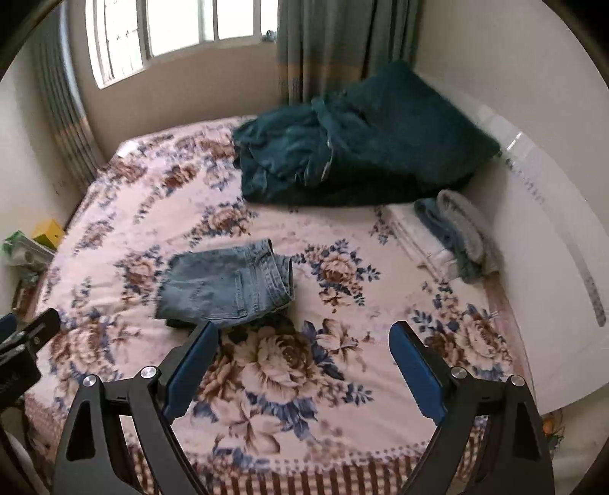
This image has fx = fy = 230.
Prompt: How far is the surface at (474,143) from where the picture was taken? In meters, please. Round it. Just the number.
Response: 0.61

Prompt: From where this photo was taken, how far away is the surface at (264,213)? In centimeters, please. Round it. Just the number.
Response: 77

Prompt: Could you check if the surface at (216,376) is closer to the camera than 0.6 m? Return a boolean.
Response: true

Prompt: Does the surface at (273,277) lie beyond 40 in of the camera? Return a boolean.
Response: false

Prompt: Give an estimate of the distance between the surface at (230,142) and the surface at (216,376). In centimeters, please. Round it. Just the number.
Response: 102

